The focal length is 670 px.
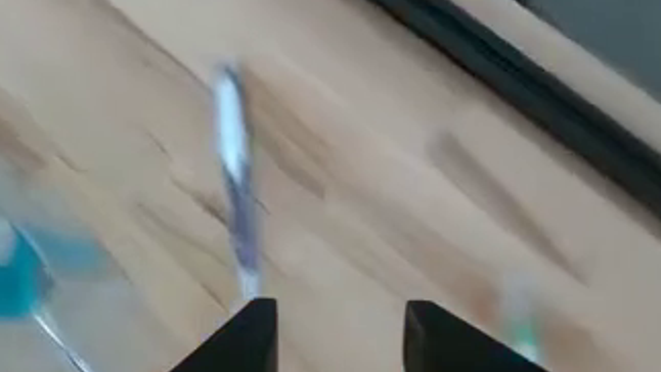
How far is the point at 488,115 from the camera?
1.184 ft

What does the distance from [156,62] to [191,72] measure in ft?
0.08

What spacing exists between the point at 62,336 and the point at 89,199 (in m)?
0.08

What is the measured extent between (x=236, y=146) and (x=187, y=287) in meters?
0.09

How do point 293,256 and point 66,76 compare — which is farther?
point 66,76

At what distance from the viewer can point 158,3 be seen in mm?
407

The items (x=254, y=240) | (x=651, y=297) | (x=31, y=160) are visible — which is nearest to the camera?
(x=651, y=297)

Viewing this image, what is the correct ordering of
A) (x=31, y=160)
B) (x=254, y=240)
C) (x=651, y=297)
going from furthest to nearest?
(x=31, y=160) → (x=254, y=240) → (x=651, y=297)

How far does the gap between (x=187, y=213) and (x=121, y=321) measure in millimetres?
74

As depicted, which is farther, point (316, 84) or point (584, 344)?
point (316, 84)

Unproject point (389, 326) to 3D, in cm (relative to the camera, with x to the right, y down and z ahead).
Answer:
(3.0, 7.4, 35.1)

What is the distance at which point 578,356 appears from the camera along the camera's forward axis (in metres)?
0.33

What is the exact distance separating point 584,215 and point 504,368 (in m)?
0.28

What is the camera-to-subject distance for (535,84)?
1.137ft

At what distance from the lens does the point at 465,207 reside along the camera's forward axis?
355 mm

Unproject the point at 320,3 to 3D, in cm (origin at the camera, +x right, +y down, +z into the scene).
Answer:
(-0.7, -10.5, 38.8)

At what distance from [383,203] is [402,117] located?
4.8cm

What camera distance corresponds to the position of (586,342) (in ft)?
1.09

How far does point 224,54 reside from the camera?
0.39 m

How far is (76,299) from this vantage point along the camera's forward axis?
15.07 inches

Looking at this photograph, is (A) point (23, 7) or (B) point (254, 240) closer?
(B) point (254, 240)

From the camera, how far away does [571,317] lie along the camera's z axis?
1.105ft

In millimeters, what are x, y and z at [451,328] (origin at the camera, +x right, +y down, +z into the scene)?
(17, 20, 93)
